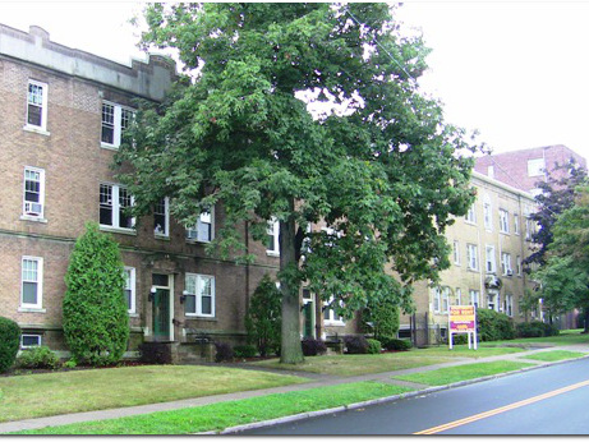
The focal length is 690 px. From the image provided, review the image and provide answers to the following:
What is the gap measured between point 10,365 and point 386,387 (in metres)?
10.6

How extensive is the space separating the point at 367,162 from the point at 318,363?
753 cm

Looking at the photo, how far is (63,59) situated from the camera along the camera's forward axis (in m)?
23.8

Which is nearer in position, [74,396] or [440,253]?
[74,396]

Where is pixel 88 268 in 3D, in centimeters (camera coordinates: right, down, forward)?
(-670, 156, 2219)

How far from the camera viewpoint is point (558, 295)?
126ft

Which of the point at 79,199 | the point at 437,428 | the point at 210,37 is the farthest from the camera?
the point at 79,199

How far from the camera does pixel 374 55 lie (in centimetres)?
2119

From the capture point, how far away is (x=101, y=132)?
24.8m

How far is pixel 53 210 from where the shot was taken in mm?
23054

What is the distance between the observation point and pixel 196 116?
1901 centimetres

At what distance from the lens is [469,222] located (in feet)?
154

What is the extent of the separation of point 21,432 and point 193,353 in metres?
13.6

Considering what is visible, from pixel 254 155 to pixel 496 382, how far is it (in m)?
9.76

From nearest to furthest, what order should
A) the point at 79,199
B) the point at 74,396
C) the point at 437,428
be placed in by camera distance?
the point at 437,428 < the point at 74,396 < the point at 79,199

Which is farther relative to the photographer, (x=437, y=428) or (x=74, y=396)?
(x=74, y=396)

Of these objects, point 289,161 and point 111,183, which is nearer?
point 289,161

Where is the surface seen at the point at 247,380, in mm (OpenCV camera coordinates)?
(-1293, 4343, 18736)

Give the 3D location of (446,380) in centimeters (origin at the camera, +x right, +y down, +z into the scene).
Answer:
(446, 467, 2033)

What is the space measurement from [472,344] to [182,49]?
76.0ft

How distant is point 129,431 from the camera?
11.5m

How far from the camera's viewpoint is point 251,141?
845 inches

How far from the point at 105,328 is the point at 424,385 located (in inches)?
398
